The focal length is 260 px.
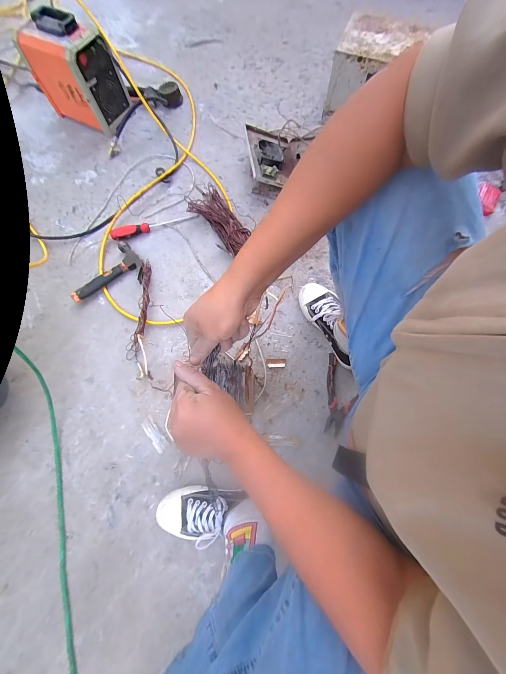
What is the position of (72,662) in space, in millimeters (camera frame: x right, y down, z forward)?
(-327, 596, 457)

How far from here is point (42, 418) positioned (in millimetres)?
612

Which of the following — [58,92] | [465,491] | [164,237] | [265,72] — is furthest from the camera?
[265,72]

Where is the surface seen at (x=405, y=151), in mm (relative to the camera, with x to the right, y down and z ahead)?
(145, -172, 247)

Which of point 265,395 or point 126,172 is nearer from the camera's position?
point 265,395

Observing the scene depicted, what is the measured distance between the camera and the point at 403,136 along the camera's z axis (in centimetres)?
23.6

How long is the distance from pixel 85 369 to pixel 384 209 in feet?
2.30

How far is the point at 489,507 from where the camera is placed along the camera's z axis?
0.13 m

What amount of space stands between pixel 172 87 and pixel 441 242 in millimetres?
1048

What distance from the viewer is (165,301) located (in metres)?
0.70

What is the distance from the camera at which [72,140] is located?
90.2 centimetres

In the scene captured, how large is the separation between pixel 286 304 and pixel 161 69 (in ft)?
3.27

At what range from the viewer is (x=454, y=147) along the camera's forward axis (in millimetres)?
185

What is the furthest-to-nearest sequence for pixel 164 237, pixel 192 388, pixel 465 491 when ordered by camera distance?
pixel 164 237 > pixel 192 388 > pixel 465 491

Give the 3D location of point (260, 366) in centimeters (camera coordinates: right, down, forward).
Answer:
(2.2, 7.8, 64.7)

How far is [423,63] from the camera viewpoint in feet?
0.67

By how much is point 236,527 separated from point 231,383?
0.799ft

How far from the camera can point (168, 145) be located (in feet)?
2.88

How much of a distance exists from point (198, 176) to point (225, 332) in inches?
29.57

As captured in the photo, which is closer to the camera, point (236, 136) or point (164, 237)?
point (164, 237)

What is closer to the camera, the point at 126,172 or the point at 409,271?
the point at 409,271

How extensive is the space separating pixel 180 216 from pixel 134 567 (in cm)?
86.2

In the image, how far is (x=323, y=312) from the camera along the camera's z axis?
0.61 metres
